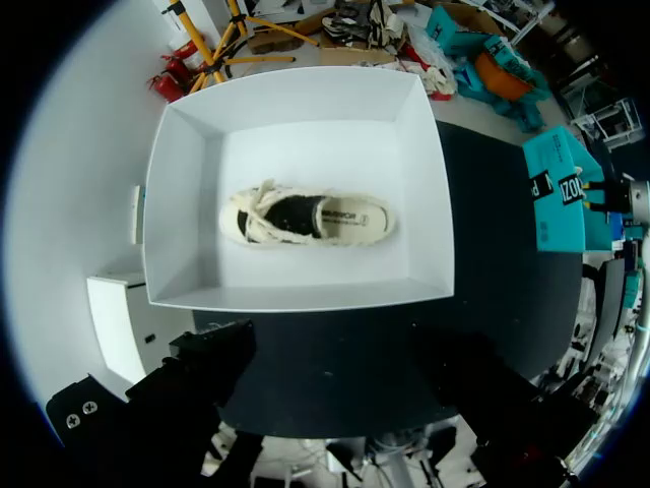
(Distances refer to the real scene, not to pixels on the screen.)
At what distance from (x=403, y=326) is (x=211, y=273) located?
1.165 feet

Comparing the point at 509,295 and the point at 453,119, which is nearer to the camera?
the point at 509,295

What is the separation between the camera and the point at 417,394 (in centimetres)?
34.8

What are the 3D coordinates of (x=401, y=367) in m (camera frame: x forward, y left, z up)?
(0.347, -0.134, -0.223)

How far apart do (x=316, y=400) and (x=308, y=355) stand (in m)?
0.109

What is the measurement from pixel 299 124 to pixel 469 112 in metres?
1.626

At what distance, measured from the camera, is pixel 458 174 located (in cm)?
34.7

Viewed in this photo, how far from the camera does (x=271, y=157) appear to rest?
0.342 m

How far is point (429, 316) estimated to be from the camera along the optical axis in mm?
347

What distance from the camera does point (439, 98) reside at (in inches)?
43.89

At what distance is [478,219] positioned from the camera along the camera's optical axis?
0.348 meters

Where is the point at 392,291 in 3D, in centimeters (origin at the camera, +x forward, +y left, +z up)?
(25.9, -7.8, -5.2)

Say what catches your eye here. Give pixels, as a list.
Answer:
- white box [295, 289]

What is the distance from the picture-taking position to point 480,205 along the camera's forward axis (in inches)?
13.70

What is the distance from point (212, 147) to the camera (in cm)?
34.0

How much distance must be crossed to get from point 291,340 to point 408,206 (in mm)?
297

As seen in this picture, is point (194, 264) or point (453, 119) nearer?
point (194, 264)

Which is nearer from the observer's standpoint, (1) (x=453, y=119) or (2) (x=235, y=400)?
(2) (x=235, y=400)
